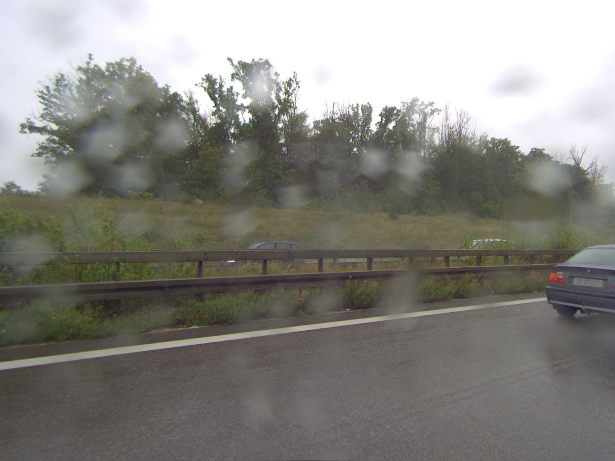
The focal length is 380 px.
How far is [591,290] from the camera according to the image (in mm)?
6029

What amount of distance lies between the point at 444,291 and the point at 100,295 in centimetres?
750

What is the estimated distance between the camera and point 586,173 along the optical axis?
18.6 meters

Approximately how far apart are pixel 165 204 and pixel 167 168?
13842mm

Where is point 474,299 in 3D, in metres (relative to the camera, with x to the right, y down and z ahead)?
(4.19, 1.67, 9.43)

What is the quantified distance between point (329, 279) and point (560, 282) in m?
4.14

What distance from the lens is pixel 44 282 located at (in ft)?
18.1

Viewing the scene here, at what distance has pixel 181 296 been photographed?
287 inches

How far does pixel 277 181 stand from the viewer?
55829mm

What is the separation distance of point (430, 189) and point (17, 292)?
68544 millimetres

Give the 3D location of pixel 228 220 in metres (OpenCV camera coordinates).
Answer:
(-7.35, -0.91, 35.56)

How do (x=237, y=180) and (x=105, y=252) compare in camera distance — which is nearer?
(x=105, y=252)

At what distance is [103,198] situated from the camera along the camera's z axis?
3443 cm

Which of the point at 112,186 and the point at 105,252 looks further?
the point at 112,186

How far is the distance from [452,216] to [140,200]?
43.7 meters

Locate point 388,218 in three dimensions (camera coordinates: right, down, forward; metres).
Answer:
(10.30, -1.52, 48.45)

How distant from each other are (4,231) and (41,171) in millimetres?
54550

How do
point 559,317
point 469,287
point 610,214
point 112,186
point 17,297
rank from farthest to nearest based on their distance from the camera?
point 112,186 → point 610,214 → point 469,287 → point 559,317 → point 17,297

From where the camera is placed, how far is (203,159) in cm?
4676

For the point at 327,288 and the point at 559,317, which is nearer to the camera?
the point at 559,317

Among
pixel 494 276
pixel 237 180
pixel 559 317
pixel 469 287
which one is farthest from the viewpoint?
pixel 237 180

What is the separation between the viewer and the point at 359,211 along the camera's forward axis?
160ft

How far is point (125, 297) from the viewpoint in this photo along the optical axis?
21.7ft
